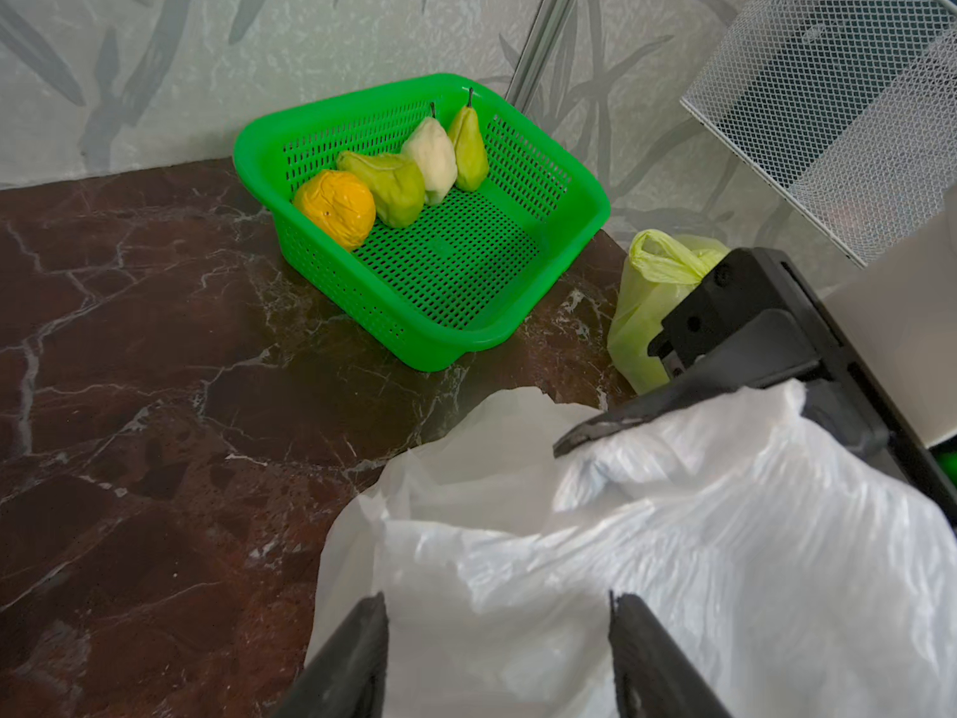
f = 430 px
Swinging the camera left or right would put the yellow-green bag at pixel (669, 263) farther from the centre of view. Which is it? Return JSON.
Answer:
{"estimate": "left"}
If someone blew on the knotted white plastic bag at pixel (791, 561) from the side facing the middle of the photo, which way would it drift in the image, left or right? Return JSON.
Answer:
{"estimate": "right"}
